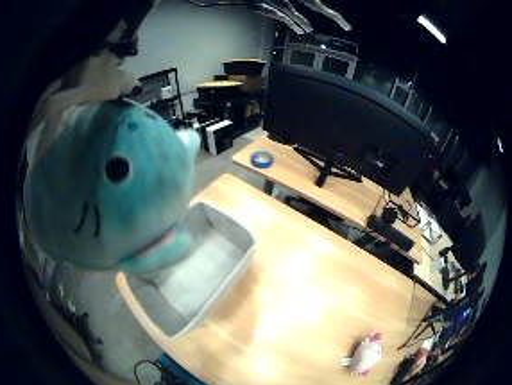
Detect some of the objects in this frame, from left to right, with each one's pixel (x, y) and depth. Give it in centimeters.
1. gray storage bin: [176, 298]; 32.3 cm
2. blue tape roll: [260, 158]; 72.5 cm

